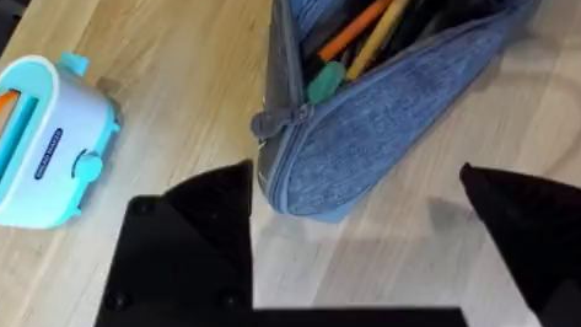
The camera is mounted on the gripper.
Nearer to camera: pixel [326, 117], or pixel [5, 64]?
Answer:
pixel [326, 117]
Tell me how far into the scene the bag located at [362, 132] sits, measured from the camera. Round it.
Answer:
30 cm
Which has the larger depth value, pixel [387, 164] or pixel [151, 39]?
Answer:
pixel [151, 39]
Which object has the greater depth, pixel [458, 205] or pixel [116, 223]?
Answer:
pixel [116, 223]
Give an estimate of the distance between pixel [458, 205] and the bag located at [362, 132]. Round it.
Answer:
10 cm
